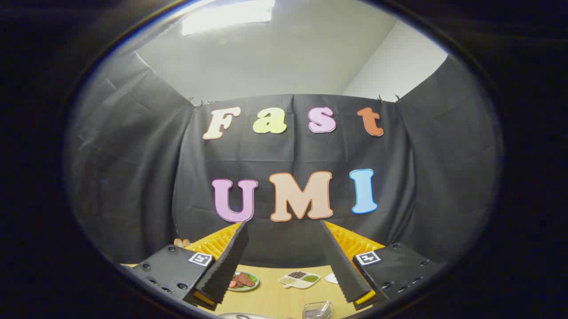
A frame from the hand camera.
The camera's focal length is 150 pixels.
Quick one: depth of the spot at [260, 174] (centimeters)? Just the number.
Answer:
77.5
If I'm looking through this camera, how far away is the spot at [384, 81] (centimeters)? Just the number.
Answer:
100.4
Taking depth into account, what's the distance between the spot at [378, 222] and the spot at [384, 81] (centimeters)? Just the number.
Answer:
151.7
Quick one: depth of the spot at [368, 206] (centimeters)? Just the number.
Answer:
67.0
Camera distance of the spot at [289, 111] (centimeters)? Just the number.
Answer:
88.5
